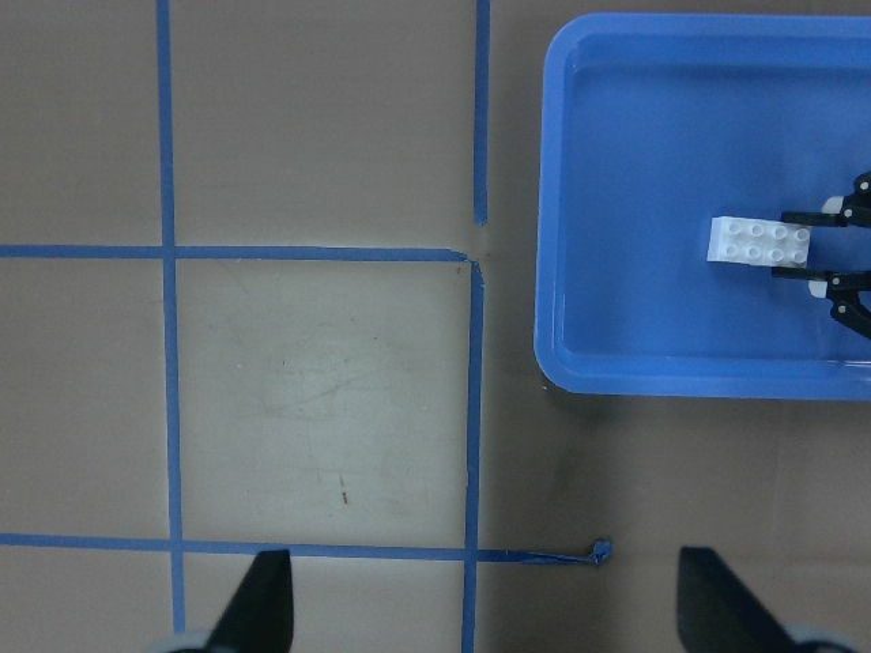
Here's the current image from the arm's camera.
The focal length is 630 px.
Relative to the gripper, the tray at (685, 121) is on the right.
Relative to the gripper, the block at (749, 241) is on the right.
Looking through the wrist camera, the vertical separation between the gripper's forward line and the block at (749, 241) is 9 centimetres up.
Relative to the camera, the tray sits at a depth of 46 centimetres.
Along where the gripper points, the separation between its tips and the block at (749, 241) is 31 centimetres.
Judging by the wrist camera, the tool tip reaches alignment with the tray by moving up.
